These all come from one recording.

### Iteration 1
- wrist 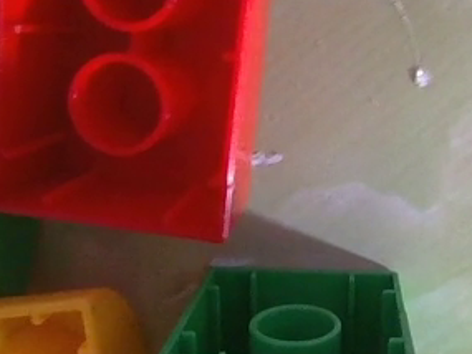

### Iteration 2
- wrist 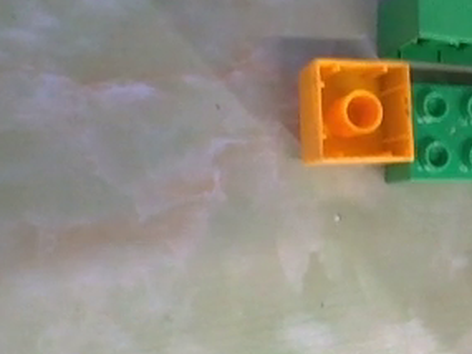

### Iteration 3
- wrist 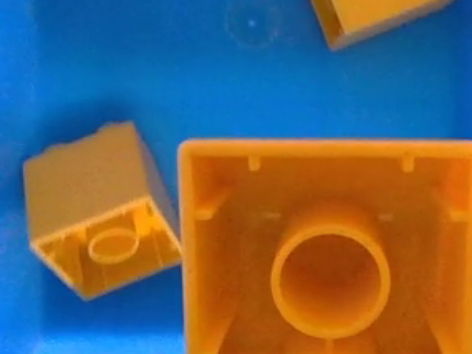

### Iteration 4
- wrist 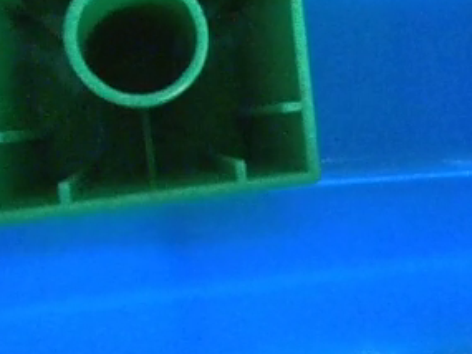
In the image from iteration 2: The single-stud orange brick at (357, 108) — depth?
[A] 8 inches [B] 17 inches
A
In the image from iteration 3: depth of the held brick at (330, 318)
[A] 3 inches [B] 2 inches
A
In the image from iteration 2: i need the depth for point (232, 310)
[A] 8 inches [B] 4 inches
A
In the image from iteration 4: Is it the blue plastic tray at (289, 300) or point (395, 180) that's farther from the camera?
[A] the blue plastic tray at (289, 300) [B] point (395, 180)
B
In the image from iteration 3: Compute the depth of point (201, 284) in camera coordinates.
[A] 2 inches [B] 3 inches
B
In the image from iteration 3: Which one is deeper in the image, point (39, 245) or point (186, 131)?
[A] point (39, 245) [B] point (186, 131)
B
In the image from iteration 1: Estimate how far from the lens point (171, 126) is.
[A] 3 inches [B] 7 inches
A
